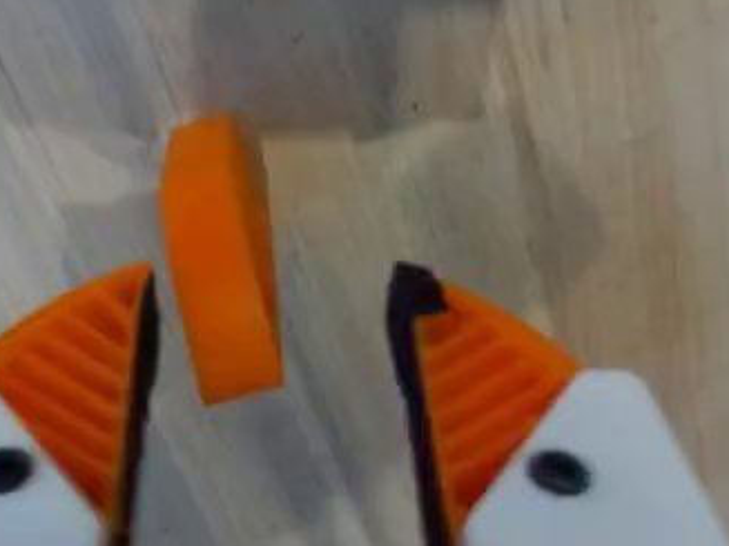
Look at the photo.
Query: Tell me the distance from the viewpoint to pixel 694,186. Report lengths in inches. Roughly is fine.
Result: 11
Query: What distance is pixel 529,527 from the camera at (inches)? Roughly is fine.
Result: 5
Query: What's the additional depth of pixel 322,455 compared with pixel 549,123 (inches)? Roughly is fine.
Result: 2
